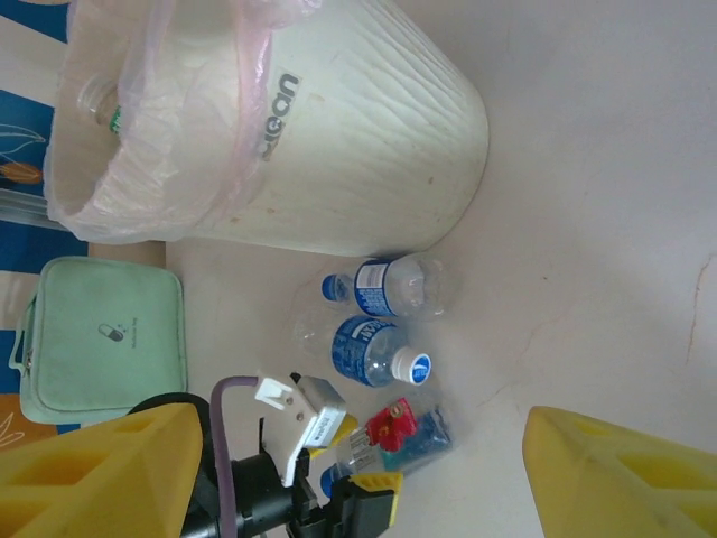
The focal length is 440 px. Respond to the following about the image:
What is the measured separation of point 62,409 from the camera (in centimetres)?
62.2

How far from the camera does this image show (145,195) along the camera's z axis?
0.226 m

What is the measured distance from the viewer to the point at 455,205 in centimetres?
40.3

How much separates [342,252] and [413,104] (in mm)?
149

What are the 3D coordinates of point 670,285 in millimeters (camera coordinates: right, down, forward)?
(213, 11, 295)

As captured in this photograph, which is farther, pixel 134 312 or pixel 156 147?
pixel 134 312

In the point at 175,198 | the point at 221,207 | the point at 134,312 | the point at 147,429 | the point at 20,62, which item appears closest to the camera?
the point at 147,429

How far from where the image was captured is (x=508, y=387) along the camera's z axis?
36.5 centimetres

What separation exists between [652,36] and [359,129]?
0.236 metres

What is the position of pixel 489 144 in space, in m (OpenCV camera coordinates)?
(0.124, -0.117, 0.411)

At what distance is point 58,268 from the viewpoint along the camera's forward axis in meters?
0.687

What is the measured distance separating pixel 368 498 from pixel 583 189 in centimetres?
28.8

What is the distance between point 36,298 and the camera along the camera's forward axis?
65.8 cm

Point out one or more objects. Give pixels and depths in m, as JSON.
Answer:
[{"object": "blue-label bottles", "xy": [376, 354], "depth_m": 0.406}]

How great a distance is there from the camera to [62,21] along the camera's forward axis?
1.758 ft

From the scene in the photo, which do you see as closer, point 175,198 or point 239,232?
point 175,198

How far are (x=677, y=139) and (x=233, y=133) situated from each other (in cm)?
29.9

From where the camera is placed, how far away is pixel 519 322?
366 millimetres
